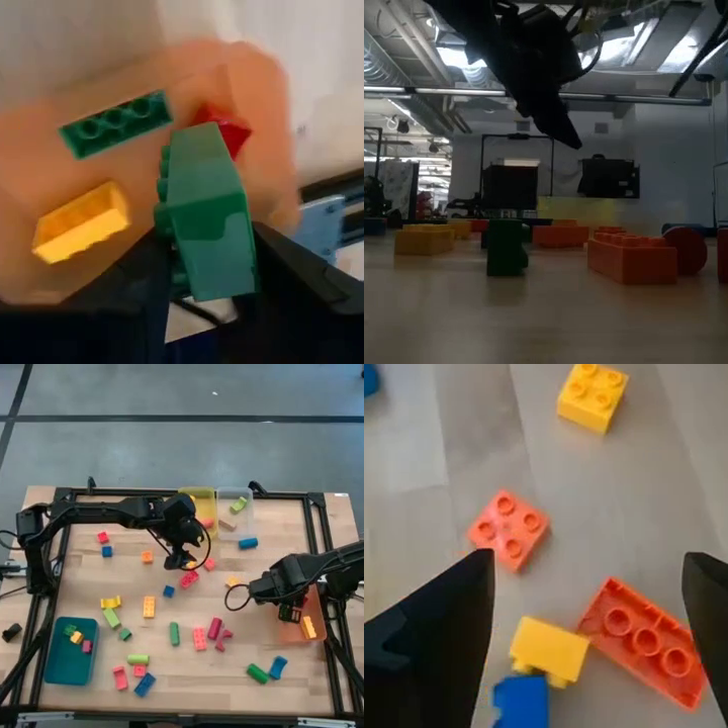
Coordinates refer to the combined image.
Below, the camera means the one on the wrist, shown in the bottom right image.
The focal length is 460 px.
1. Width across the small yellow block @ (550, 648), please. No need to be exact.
2 cm.
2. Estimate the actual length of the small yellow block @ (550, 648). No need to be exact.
3 cm.
